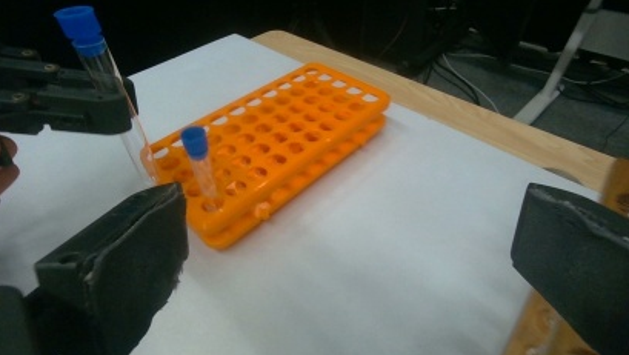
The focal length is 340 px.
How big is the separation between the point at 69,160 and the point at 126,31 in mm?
736

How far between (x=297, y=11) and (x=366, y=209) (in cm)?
145.5

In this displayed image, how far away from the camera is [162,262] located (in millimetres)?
74

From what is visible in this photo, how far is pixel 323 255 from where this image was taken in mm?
282

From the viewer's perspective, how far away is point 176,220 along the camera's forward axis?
0.079m

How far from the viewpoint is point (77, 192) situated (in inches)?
13.54

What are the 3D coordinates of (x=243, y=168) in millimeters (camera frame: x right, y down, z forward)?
(-61, -8, 290)

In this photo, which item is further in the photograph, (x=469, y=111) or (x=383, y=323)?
(x=469, y=111)

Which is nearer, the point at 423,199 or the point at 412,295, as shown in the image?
the point at 412,295

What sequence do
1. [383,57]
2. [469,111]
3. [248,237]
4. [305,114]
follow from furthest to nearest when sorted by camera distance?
[383,57], [469,111], [305,114], [248,237]

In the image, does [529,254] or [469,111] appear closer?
[529,254]

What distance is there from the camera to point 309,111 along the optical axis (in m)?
0.347

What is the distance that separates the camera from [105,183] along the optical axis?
0.352 metres

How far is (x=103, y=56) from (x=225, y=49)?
1.407ft

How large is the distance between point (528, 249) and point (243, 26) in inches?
59.09

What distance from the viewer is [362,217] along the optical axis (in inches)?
12.14

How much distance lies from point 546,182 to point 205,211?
0.324 meters

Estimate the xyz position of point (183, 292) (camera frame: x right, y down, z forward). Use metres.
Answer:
(-0.103, 0.091, 0.263)

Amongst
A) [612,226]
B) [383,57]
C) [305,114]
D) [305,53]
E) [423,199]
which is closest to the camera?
[612,226]

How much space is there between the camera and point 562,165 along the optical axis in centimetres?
37.4

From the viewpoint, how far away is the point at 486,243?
0.933 feet

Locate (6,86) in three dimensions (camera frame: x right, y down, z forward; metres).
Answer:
(-0.176, -0.052, 0.190)

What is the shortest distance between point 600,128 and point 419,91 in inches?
52.61
